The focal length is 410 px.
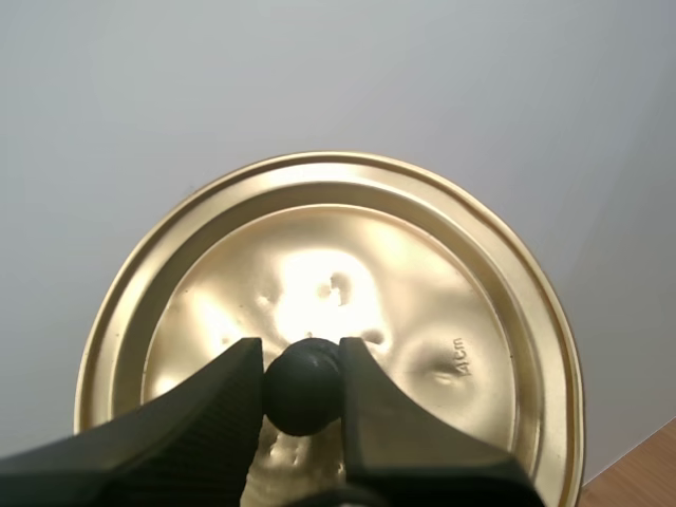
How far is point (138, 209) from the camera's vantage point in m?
0.40

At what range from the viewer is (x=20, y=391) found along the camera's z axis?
423 mm

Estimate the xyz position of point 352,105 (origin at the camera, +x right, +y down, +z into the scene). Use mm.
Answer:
(9, -143, 414)

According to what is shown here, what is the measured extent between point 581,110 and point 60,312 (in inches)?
22.72

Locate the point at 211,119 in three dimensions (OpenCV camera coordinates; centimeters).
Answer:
(-12.8, -12.4, 40.0)

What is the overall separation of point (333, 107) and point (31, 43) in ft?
0.92

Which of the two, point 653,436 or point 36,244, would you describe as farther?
point 653,436

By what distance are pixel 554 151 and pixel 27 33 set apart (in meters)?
0.52

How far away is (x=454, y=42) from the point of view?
0.41m

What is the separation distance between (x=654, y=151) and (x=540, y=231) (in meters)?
0.15

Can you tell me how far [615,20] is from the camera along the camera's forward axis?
426 mm

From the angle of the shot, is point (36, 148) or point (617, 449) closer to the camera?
point (36, 148)

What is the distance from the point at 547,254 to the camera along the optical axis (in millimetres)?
449

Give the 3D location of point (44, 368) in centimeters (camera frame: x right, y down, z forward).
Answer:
(-30.7, 12.5, 42.0)

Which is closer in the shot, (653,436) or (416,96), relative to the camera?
(416,96)

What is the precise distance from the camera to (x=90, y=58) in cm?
37.6

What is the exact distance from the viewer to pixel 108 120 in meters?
0.39

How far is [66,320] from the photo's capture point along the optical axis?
413 mm

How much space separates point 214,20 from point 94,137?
15.9cm

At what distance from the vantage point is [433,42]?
1.350ft

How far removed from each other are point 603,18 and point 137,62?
470 mm
